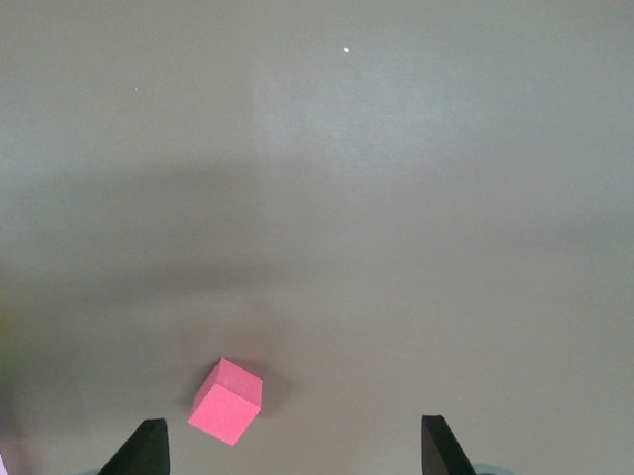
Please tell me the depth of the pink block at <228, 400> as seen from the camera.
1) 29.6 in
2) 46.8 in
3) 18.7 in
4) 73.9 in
3) 18.7 in
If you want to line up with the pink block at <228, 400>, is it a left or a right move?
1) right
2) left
2) left
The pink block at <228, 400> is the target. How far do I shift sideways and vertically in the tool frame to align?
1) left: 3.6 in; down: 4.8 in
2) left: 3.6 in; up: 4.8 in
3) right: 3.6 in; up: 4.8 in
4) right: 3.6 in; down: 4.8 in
1) left: 3.6 in; down: 4.8 in
